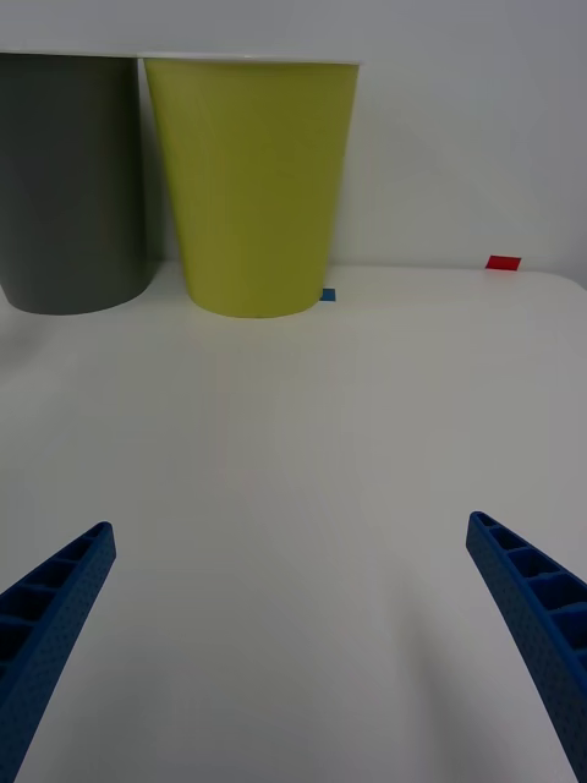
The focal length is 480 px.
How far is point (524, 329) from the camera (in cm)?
49.6
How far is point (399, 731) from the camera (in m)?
0.192
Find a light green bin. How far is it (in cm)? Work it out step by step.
Position in the image: (254, 184)
Opposite edges: (245, 317), (251, 62)
Size in pixels = sqrt((251 - 245)^2 + (317 - 62)^2) = 255 px
True size ≈ 22.4 cm
Depth = focal length * true size / size in pixels = 480 * 22.4 / 255 = 42.2 cm
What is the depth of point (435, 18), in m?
0.496
